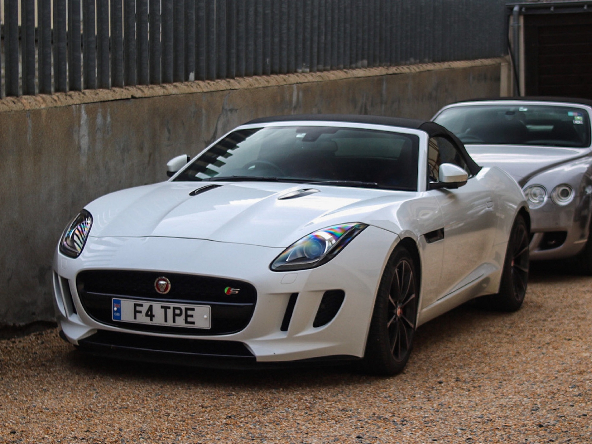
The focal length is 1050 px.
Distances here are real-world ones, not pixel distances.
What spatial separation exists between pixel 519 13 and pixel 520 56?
0.80m

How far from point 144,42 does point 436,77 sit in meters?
7.88

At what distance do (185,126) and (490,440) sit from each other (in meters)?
4.75

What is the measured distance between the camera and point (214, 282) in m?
5.21

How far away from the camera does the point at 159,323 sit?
5.26 metres

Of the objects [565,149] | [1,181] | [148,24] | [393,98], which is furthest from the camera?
[393,98]

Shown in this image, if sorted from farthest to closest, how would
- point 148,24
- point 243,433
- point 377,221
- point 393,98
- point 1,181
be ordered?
point 393,98 > point 148,24 > point 1,181 > point 377,221 > point 243,433

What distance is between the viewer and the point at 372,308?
541 centimetres

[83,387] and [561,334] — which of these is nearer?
[83,387]

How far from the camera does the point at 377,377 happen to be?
565 centimetres

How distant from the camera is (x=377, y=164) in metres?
6.48

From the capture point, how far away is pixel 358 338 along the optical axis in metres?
5.38

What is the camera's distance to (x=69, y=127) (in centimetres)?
723

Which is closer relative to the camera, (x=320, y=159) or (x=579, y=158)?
(x=320, y=159)

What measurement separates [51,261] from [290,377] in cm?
219

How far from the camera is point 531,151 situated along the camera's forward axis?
9849 millimetres

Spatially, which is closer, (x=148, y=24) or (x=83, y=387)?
(x=83, y=387)

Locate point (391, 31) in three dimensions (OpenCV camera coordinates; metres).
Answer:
(1.28, -2.54, 14.03)

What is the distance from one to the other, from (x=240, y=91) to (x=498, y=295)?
3249 mm

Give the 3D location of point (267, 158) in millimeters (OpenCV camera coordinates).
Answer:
(-183, -400, 6623)

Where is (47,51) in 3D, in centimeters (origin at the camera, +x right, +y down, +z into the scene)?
(-172, -118, 728)

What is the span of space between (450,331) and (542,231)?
241cm

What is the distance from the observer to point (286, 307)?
5.21 metres
